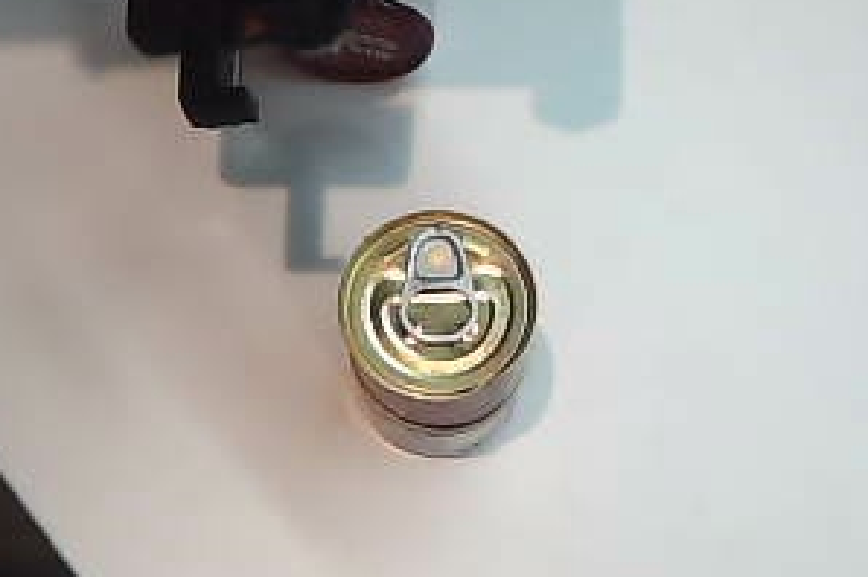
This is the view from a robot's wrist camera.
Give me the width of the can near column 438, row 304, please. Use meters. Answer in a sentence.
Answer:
The can near column 438, row 304 is approximately 0.051 meters in width.
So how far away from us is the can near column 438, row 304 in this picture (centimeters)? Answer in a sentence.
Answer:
The range from the camera to the can near column 438, row 304 is 35.8 centimeters.
